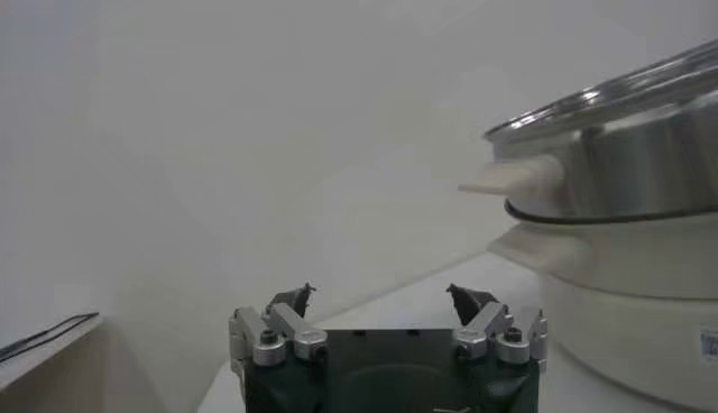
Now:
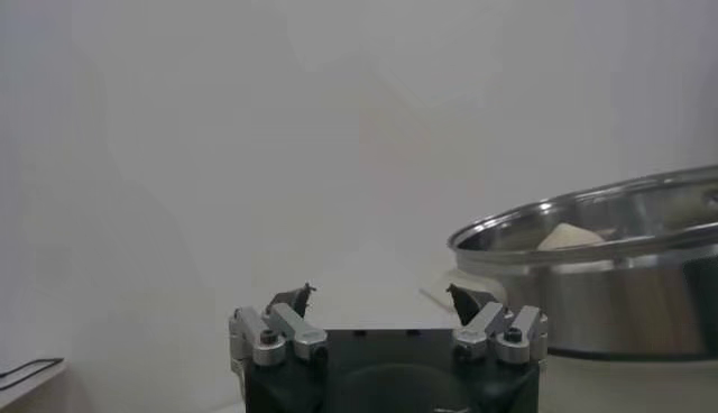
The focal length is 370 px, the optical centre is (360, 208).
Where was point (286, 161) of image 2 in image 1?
[295, 90]
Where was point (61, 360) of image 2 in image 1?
[96, 314]
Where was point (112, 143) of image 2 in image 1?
[109, 89]
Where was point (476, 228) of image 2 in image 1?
[513, 125]
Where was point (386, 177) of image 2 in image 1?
[403, 98]
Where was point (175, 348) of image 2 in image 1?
[206, 294]
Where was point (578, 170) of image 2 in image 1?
[611, 69]
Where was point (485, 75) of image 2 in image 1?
out of view
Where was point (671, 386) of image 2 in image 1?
out of view
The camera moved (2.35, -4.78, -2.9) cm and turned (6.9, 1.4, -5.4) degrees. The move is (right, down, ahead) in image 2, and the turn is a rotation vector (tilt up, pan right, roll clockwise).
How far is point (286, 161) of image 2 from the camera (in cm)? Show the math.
In image 1: (295, 90)
Lens distortion: small
With the camera's turn undone = (295, 90) rotated by (-6.9, -1.4, 5.4) degrees = (297, 131)
Shift in y = 131 - 161 = -30 px
Pixels from centre = 131 - 208 = -77 px
Depth = (focal length * move down - pixels from centre * move ahead) / shift = (370 * (-4.78) - (-77) * (-2.9)) / (-30) = (-1768.6 - 223.3) / (-30) = -1991.9 / (-30) = 66.4 cm
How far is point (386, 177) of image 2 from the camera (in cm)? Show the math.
In image 1: (403, 98)
Lens distortion: small
With the camera's turn undone = (403, 98) rotated by (-6.9, -1.4, 5.4) degrees = (401, 149)
Shift in y = 149 - 177 = -28 px
Pixels from centre = 149 - 208 = -59 px
Depth = (focal length * move down - pixels from centre * move ahead) / shift = (370 * (-4.78) - (-59) * (-2.9)) / (-28) = (-1768.6 - 171.1) / (-28) = -1939.7 / (-28) = 69.3 cm
